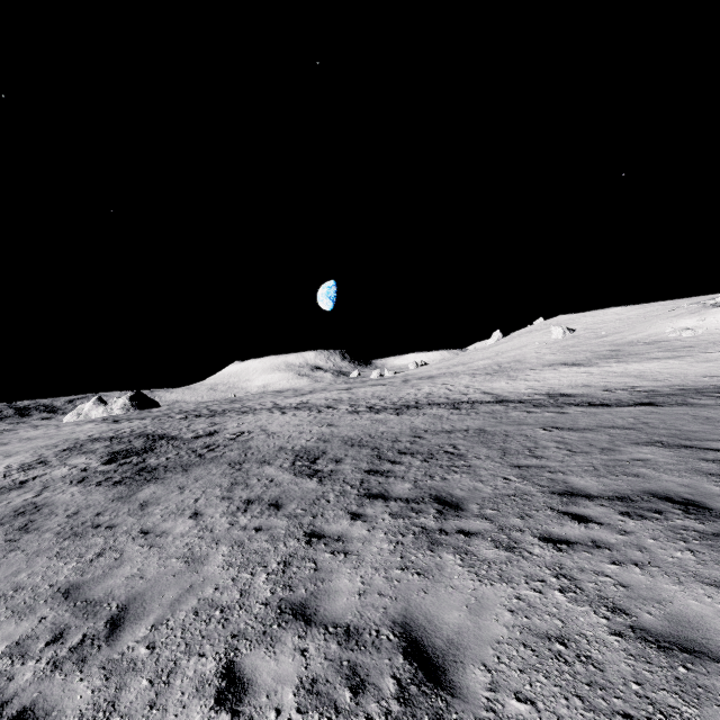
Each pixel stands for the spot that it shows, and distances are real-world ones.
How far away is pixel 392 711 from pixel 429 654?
0.72 m

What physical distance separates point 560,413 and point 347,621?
51.4 ft

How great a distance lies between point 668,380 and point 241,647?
92.2 feet

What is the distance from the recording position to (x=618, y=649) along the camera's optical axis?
11.5ft

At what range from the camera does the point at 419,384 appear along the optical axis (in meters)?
45.6

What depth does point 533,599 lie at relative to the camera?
4.36m

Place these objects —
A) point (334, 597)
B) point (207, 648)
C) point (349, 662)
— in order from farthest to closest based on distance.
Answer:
1. point (334, 597)
2. point (207, 648)
3. point (349, 662)

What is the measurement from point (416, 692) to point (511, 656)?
1023 millimetres

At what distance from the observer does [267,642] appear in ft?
13.6

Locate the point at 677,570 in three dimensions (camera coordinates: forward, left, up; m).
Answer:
(4.57, -4.03, -2.68)

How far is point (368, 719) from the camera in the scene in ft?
10.1

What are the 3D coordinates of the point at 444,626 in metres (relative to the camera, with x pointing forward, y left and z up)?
(4.09, -0.96, -3.02)

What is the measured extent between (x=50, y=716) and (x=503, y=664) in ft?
14.5

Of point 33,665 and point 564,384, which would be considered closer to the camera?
point 33,665

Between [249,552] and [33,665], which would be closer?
[33,665]

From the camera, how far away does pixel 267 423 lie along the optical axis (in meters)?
26.9

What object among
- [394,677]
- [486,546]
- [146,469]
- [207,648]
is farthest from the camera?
[146,469]

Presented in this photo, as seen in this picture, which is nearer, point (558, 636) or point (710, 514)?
point (558, 636)

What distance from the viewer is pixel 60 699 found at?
369 cm

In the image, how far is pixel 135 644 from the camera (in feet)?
14.4

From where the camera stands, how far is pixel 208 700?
3.47 metres

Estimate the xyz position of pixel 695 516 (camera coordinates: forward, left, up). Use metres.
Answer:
(5.87, -5.47, -2.56)

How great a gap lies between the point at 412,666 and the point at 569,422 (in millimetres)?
13519
